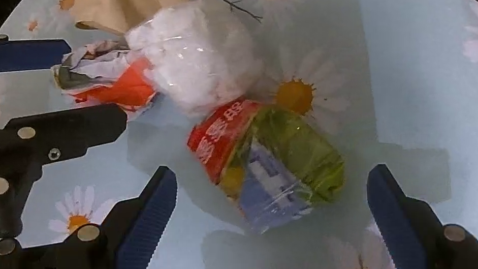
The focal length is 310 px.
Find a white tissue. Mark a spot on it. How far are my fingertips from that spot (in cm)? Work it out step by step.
Where the fingertips would meet: at (271, 178), depth ≈ 12.9 cm
White tissue: at (200, 54), depth ≈ 12.0 cm
Ahead = object depth - fingertip depth = 12.0 - 12.9 = -0.9 cm
Right of the fingertips ≈ -2.8 cm
Down from the fingertips ≈ -5.1 cm
Distance = sqrt(ahead^2 + right^2 + down^2) = sqrt((-0.9)^2 + (-2.8)^2 + (-5.1)^2) = 5.9 cm
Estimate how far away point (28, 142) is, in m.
0.081
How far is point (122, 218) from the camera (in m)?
0.081
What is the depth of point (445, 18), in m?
0.155
